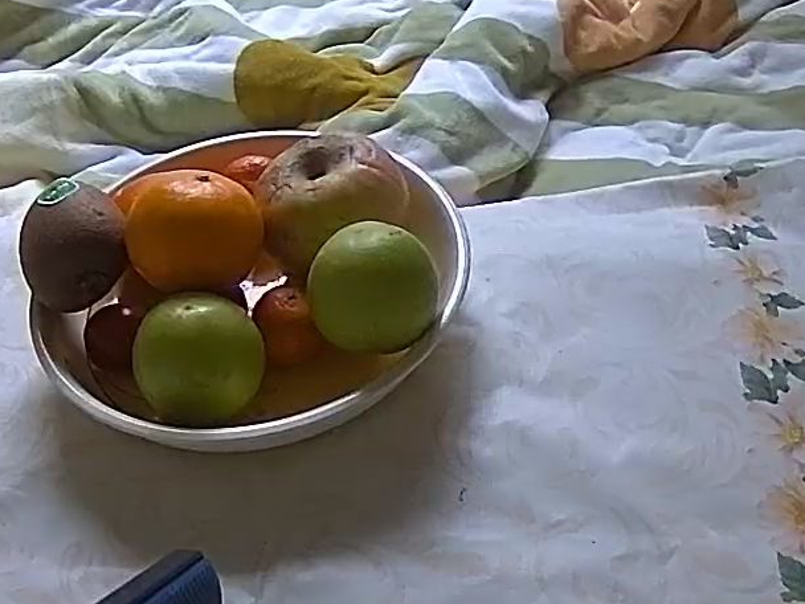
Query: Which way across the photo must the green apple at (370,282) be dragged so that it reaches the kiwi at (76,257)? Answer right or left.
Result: left
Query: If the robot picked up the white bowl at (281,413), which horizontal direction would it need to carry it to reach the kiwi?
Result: left
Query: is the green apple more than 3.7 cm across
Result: yes
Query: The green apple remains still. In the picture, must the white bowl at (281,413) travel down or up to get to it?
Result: up
